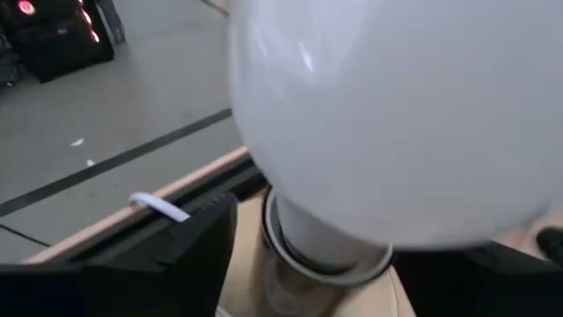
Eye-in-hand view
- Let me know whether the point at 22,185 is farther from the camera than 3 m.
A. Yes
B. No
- B
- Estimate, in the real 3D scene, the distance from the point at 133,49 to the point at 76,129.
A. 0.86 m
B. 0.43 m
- A
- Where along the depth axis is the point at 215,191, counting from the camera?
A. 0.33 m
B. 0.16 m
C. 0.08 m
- B
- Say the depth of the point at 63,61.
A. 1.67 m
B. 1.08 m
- A
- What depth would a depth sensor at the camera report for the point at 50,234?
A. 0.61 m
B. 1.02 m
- B
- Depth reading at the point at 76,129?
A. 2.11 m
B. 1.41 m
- B
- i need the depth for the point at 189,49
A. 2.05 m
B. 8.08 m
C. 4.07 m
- A
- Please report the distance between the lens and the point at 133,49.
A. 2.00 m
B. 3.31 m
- A
